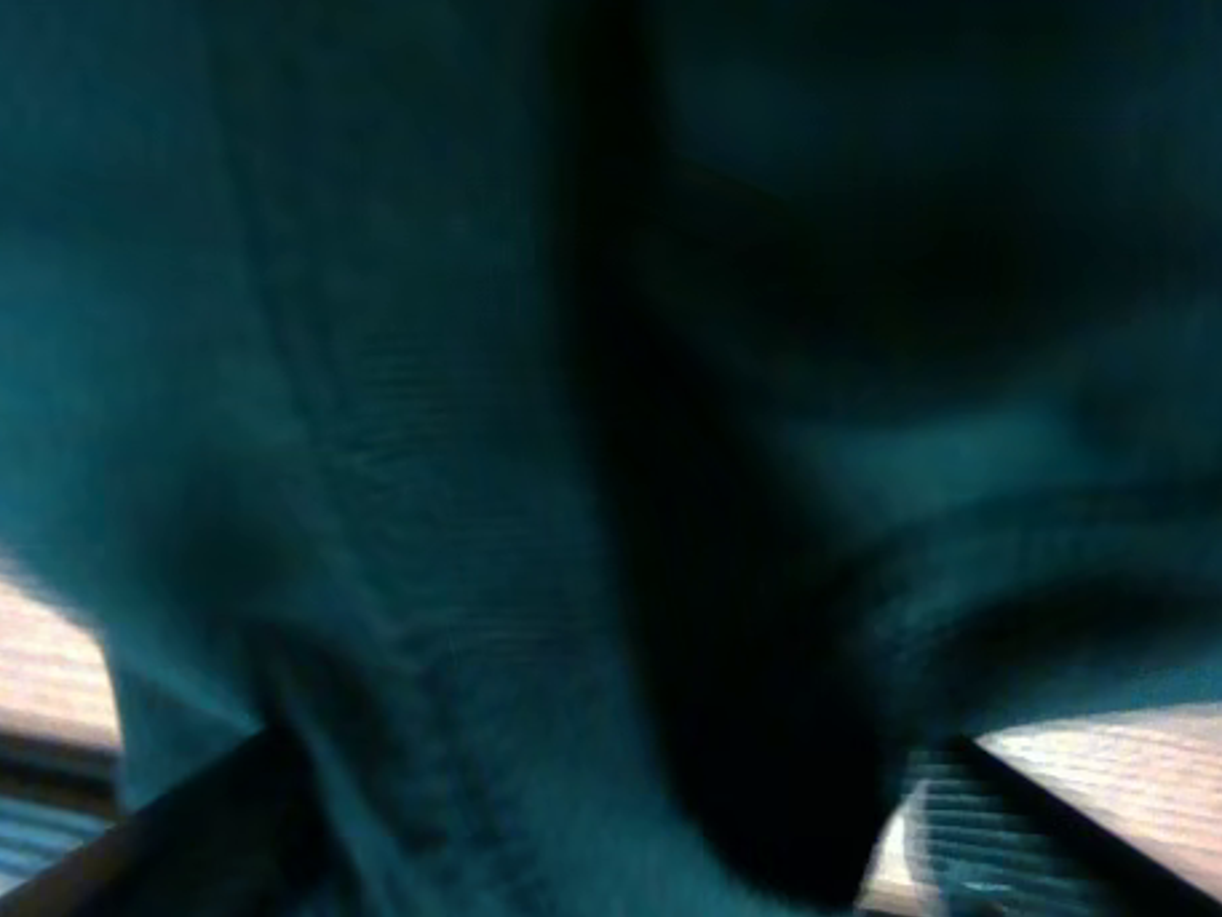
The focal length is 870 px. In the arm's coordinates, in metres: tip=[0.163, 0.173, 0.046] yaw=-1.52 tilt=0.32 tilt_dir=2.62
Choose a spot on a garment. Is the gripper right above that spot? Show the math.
Garment: at (645, 394)
Going straight down, the gripper lands at: (667, 491)
Error right in the image ≈ -0.004 m
Error up in the image ≈ 0.013 m
Image right, in the arm's axes = (cos(yaw), sin(yaw)) = (cos(-1.52), sin(-1.52)) = (0.051, -0.999)
Image up, in the arm's axes = (-sin(yaw), cos(yaw)) = (0.999, 0.051)
Move = error right × image right + error up × image up = -0.004 × (0.051, -0.999) + 0.013 × (0.999, 0.051) = (0.013, 0.005) m
Goal = tip + move = (0.163, 0.173) + (0.013, 0.005) = (0.176, 0.178) m
Distance to move = √(0.013² + 0.005²) = 0.014 m
Lined up (within 0.02 m)? 0.014 < 0.02, so yes
